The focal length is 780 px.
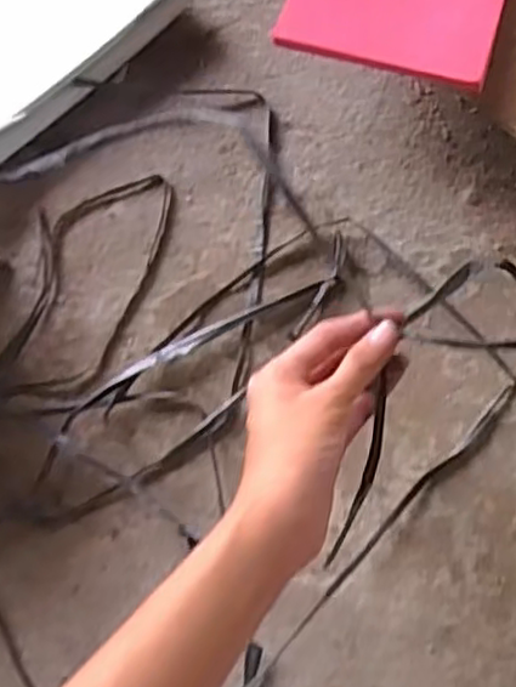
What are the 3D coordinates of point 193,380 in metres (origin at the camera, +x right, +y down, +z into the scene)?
(-0.040, 0.021, 0.519)

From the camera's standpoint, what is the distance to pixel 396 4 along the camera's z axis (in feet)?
1.489

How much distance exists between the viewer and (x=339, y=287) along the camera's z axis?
511mm

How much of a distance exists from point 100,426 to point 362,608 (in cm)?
19.5

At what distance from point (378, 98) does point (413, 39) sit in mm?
79

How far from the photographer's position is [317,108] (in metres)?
0.529

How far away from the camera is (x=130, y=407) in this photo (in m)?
0.520

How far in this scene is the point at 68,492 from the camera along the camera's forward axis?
0.513 metres

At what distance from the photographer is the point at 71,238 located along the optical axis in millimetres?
541

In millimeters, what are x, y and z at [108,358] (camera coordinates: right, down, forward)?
(-96, 7, 530)

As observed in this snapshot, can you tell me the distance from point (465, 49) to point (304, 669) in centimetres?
37.4

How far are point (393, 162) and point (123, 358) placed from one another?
8.76 inches

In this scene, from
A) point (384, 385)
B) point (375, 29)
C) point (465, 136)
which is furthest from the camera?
point (465, 136)

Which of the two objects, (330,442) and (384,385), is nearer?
(330,442)

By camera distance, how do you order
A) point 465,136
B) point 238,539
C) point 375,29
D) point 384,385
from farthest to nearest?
point 465,136
point 375,29
point 384,385
point 238,539

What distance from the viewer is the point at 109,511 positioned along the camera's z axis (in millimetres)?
511

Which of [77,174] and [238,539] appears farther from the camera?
[77,174]

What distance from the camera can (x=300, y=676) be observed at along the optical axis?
1.590 feet

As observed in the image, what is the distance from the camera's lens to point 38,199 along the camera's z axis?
544mm

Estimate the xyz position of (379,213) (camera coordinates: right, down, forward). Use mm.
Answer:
(82, -88, 515)

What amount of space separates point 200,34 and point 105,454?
0.298 m

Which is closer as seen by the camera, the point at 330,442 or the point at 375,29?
the point at 330,442

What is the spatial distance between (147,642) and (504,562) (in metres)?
0.252
